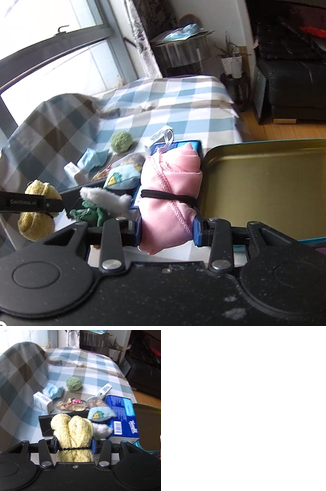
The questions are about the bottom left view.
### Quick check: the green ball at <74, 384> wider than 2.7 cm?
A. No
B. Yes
B

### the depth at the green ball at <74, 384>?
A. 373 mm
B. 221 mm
A

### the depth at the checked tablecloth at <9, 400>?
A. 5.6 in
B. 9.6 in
B

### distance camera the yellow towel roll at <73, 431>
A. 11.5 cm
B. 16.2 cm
A

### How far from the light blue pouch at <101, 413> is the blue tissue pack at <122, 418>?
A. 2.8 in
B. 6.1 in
A

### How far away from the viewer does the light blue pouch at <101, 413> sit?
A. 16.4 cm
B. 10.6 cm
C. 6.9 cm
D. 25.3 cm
D

